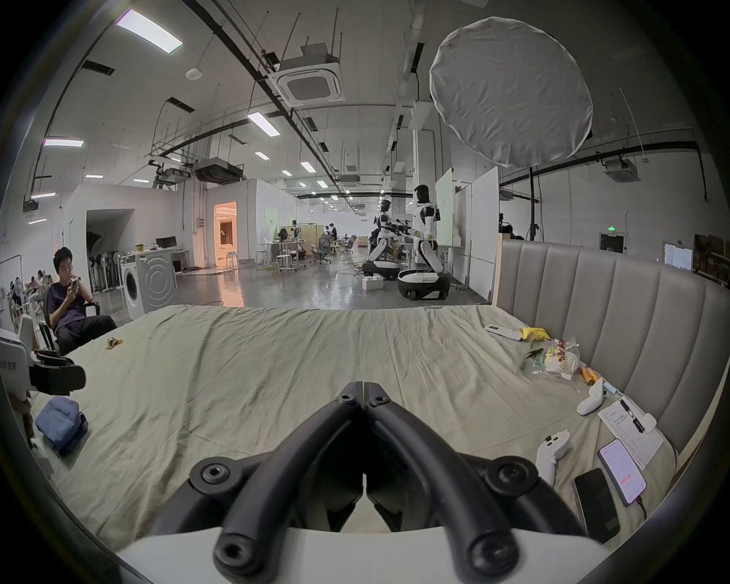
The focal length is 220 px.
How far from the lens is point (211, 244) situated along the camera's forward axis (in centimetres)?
615.5

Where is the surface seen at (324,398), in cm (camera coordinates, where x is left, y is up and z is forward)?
(8.7, -22.9, 42.7)

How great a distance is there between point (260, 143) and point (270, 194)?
1.931 m

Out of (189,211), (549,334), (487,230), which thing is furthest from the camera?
(189,211)

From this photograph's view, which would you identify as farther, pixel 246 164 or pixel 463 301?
pixel 246 164

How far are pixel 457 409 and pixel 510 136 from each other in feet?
4.001

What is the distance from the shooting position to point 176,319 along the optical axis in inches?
31.29

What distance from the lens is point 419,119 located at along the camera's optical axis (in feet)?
11.841

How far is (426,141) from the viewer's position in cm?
515.1

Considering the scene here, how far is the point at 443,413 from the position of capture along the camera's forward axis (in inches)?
14.74

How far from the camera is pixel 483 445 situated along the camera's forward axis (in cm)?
28.1

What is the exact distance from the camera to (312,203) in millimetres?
7175

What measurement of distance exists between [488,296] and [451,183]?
211.3cm

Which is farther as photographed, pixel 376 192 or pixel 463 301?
pixel 376 192

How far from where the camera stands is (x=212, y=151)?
16.589ft

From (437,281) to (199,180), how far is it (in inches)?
304.94

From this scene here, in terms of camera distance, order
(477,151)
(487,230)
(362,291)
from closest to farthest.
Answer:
1. (477,151)
2. (487,230)
3. (362,291)

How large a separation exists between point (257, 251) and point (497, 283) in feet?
22.737

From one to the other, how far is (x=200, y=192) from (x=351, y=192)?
18.200ft

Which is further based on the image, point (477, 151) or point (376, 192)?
point (376, 192)

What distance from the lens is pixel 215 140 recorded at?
4868mm

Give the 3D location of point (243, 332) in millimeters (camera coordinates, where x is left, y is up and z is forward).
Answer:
(462, -154, 727)

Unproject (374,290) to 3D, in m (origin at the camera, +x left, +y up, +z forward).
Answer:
(-0.144, 0.026, 3.425)
